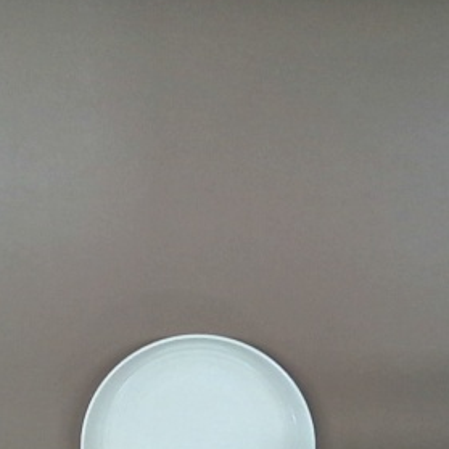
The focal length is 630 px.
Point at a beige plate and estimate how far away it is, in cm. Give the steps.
Position in the image: (197, 446)
Edges: (79, 448), (316, 448)
Span in the image = 316 - 79 = 237 px
Real span ≈ 20.0 cm
Depth = focal length × real span / span in the image = 630 × 20.0 / 237 = 53.2 cm
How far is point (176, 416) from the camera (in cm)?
53.9
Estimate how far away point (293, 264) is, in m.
0.528
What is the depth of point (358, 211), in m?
0.522
